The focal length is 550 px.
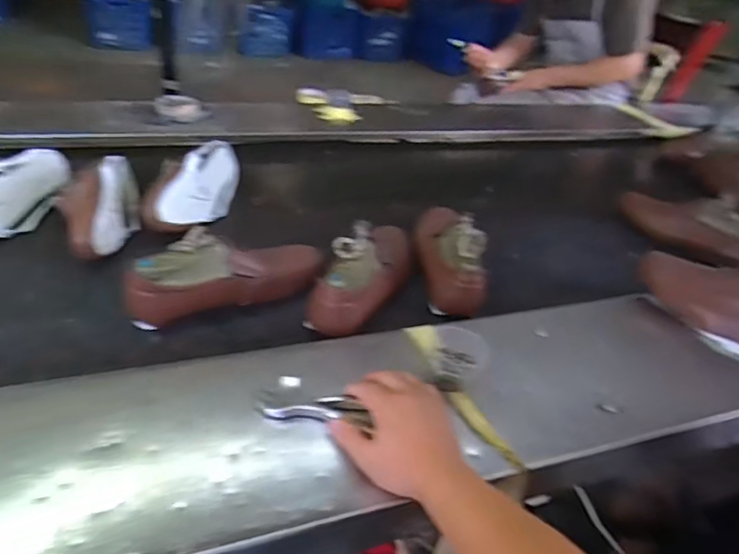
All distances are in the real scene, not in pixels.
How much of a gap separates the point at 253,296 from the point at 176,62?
952 mm

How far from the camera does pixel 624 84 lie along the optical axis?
1.929m

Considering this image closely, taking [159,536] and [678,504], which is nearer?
[159,536]

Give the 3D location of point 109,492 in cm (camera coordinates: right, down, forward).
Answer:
(-22.4, 18.6, 46.4)

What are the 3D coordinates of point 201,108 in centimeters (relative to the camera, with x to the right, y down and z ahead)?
(-37.8, -37.8, 122.0)

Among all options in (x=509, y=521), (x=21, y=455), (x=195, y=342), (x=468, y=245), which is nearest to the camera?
(x=509, y=521)

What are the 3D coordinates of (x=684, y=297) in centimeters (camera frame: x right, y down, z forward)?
(46.6, 3.0, 82.4)

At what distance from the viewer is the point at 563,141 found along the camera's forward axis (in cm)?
155.4

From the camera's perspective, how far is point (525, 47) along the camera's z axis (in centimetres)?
199.4

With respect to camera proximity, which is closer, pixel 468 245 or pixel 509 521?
pixel 509 521

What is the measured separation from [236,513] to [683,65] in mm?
2204

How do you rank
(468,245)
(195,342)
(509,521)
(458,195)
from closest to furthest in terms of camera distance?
(509,521)
(195,342)
(468,245)
(458,195)

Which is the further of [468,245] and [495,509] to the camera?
[468,245]

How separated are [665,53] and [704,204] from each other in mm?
1314

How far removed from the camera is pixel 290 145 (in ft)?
3.949

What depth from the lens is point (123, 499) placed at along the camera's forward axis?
462mm

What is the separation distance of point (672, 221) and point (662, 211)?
1.51 inches

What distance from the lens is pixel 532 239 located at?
110.8 centimetres

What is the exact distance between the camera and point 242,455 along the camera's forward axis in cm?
51.1

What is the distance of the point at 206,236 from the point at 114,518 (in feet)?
1.133

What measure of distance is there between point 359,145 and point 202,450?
93.4 cm

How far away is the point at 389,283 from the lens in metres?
0.758

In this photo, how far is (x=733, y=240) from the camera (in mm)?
1056
